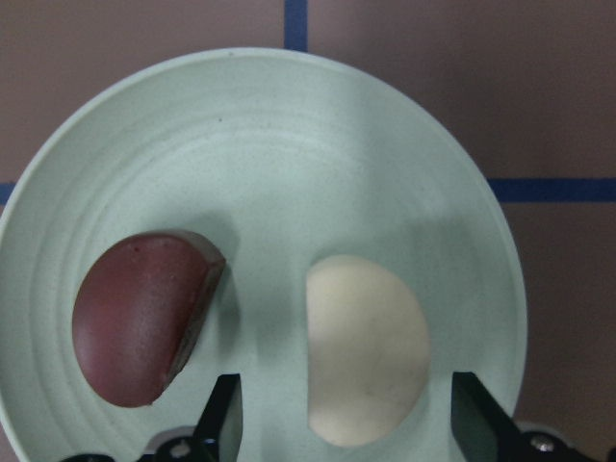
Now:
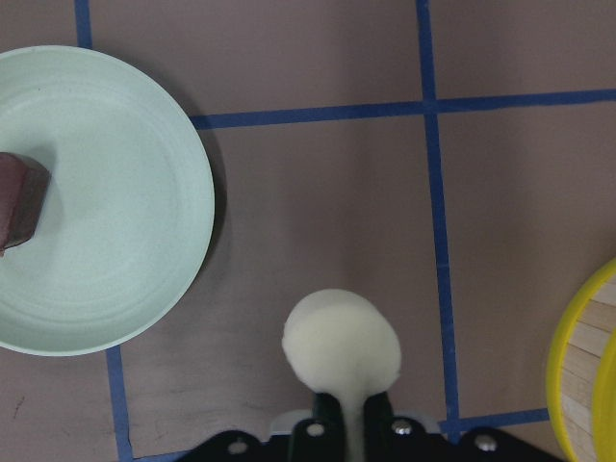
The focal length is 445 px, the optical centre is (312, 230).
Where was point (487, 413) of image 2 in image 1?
out of view
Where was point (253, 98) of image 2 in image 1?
[569, 152]
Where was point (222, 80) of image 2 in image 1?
[518, 118]
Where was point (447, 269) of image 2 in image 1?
out of view
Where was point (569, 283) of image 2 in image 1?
out of view
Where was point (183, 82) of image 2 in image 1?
[451, 119]
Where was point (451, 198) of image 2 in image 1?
out of view
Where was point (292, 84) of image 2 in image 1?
out of view
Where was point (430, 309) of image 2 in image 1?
out of view
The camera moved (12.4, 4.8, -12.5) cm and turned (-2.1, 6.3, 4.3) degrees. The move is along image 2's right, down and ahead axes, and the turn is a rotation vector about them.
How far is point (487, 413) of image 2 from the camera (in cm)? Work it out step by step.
In image 1: out of view, so can't triangulate
Estimated depth ≈ 33.6 cm
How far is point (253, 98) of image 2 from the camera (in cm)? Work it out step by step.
In image 1: (569, 152)
Lens distortion: small
Corrected for the turn = (569, 152) rotated by (2.1, -6.3, -4.3) degrees = (502, 123)
Disparity in x = 502 - 253 = 249 px
Pixels from centre = 502 - 312 = 190 px
Depth = (focal length · move right - pixels from centre · move ahead) / disparity = (445 · 12.4 - 190 · (-12.5)) / 249 = (5518 - (-2375)) / 249 = 7893 / 249 = 31.7 cm
